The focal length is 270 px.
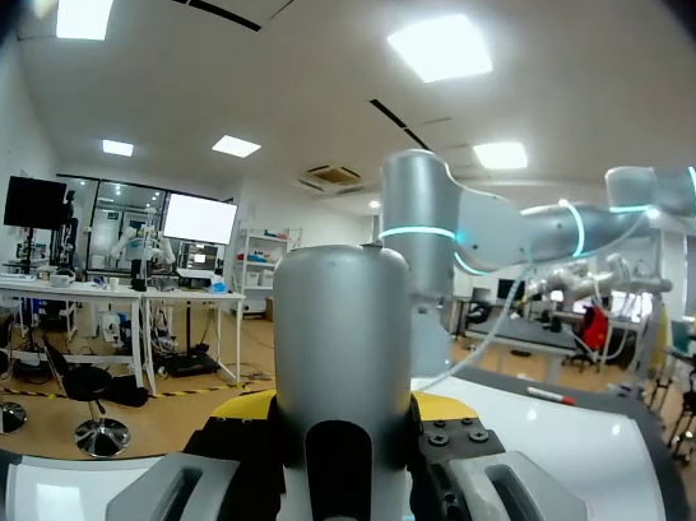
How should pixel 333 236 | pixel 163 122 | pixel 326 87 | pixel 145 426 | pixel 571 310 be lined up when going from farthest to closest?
pixel 333 236
pixel 571 310
pixel 163 122
pixel 326 87
pixel 145 426

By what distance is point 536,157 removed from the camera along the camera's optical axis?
2.509m

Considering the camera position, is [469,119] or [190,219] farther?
[469,119]

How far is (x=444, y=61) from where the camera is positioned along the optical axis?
1.485 metres

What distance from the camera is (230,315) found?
4284 mm

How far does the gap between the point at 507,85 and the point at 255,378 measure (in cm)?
329.9

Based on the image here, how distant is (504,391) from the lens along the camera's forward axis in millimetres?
518

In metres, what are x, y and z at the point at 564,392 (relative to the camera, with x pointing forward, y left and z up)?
(0.466, -0.562, -0.331)

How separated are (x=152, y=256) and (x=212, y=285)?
133.7 cm

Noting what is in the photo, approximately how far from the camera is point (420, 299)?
0.975 feet

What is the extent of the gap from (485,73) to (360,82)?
3.499ft

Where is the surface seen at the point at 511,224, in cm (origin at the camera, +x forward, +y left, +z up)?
(31.7, -22.2, 5.2)

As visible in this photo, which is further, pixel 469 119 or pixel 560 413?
pixel 469 119

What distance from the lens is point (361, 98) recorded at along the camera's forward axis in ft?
7.396

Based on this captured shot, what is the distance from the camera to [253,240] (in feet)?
15.579

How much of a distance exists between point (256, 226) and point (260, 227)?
0.079 meters

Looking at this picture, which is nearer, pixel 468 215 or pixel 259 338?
pixel 468 215

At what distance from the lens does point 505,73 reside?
4.787ft

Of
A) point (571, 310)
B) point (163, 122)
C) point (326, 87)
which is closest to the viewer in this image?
point (326, 87)

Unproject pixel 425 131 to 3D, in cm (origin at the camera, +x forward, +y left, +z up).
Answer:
(268.1, -84.9, 144.7)

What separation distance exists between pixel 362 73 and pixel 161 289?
7.564 ft

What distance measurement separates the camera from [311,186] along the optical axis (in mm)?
4970

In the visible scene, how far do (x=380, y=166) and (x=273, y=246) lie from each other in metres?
2.491
